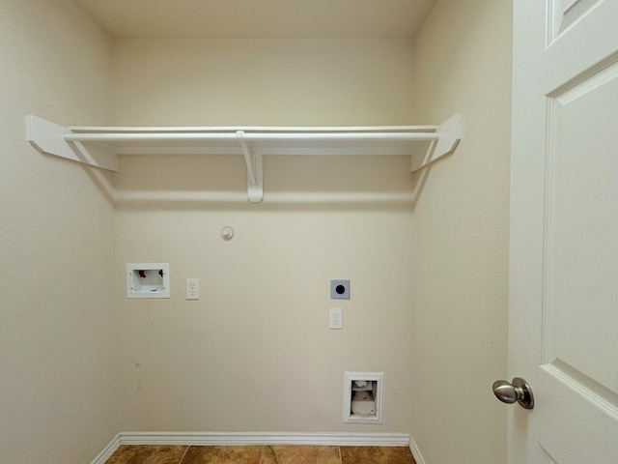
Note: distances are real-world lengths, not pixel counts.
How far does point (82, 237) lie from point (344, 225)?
141 centimetres

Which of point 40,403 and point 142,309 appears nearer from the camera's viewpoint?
point 40,403

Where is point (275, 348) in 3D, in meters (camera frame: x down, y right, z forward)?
(0.72, -0.21, 1.59)

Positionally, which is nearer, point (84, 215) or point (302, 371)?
point (84, 215)

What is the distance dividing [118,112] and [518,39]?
1.88 meters

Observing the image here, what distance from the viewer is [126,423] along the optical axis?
5.23 ft

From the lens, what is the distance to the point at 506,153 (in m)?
0.78

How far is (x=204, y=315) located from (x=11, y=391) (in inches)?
31.0

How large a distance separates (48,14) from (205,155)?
2.74 ft

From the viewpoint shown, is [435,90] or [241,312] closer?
[435,90]

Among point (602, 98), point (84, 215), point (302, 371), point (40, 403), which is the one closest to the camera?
point (602, 98)

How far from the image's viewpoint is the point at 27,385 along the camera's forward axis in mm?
1067

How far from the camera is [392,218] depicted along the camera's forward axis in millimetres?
1558

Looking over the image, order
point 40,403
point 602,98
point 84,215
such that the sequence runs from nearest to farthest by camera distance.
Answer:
point 602,98 < point 40,403 < point 84,215

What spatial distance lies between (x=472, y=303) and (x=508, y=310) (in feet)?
0.74

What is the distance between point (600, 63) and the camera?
17.2 inches

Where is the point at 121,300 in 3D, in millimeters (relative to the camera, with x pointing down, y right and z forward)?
(417, -1151, 1573)

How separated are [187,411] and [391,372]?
1.29m

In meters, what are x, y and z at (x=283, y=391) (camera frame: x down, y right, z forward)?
(0.99, -0.16, 1.59)

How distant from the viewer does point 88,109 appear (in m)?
1.36

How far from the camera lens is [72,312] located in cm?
127

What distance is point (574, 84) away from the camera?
0.49m

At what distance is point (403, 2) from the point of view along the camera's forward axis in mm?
1248
